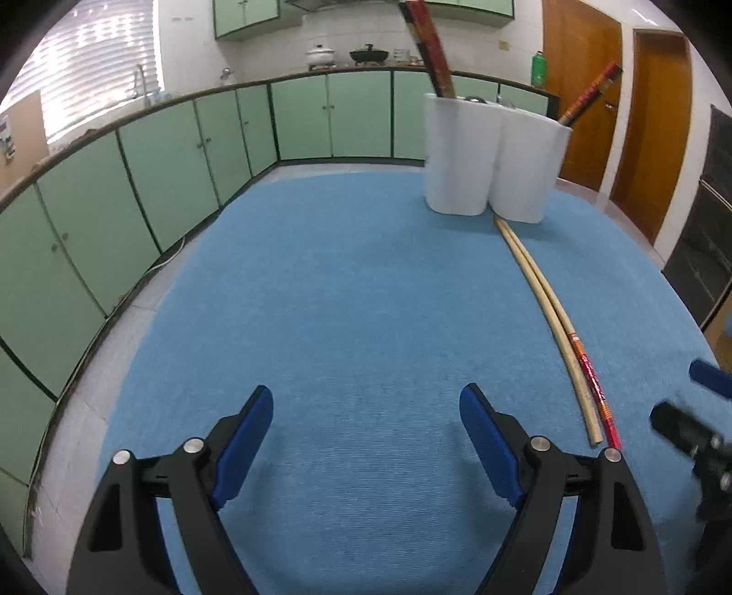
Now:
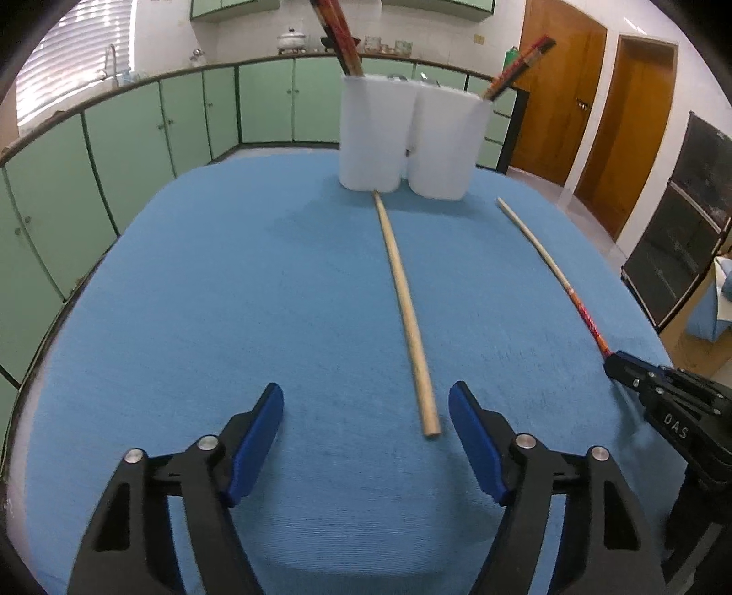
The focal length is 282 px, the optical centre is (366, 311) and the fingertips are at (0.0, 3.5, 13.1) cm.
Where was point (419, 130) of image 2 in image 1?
[503, 154]
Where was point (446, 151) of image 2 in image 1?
[528, 175]
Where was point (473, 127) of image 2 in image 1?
[553, 153]
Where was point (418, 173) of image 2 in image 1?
[501, 196]
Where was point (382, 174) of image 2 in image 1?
[471, 198]
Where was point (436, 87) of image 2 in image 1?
[513, 109]
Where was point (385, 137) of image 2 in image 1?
[474, 161]
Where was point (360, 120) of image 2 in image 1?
[452, 143]
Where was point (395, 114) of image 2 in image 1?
[484, 138]
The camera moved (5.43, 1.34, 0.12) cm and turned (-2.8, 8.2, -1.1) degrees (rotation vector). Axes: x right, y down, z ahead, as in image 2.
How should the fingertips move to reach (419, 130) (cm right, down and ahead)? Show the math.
Same point in image 1: (503, 154)
Lens distortion: too large to triangulate
Depth ≈ 22.6 cm
Right of the camera ≈ 5.1 cm
Down from the camera ≈ -17.3 cm
Offset = (right, down, depth) - fingertips = (5.1, -17.3, 22.6) - (0.0, 3.5, 13.1) = (5.1, -20.8, 9.5) cm
Between the fingers? no
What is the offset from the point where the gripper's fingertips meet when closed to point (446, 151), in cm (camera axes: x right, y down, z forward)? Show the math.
Same point in image 1: (528, 175)
Lens distortion: too large to triangulate
Depth ≈ 23.7 cm
Right of the camera ≈ 7.9 cm
Down from the camera ≈ -15.8 cm
Offset = (right, down, depth) - fingertips = (7.9, -15.8, 23.7) - (0.0, 3.5, 13.1) = (7.9, -19.3, 10.6) cm
Between the fingers? no
